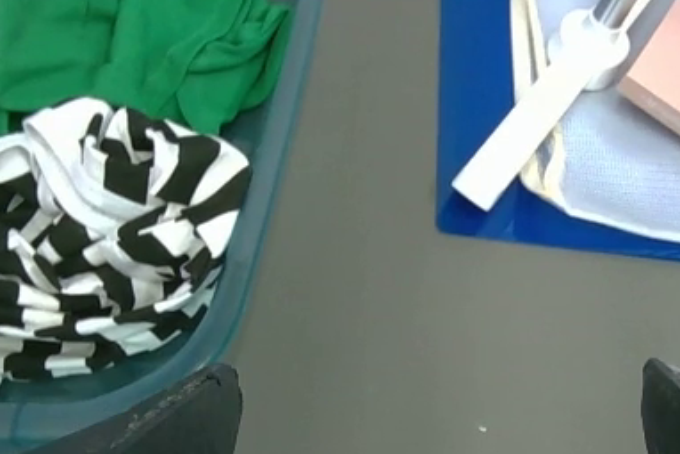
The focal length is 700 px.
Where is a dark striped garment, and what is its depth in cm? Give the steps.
Position in the image: (45, 251)
Edge pixels: (22, 133), (72, 373)
Apparent size = √((72 − 22)² + (373 − 133)²) = 245 px
True size ≈ 12.2 cm
Depth = focal length × true size ÷ apparent size = 700 × 12.2 ÷ 245 = 34.9 cm
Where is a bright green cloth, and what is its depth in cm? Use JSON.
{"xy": [54, 15], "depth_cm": 38.1}
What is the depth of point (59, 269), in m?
0.344
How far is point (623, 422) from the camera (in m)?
0.420
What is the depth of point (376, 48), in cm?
52.0
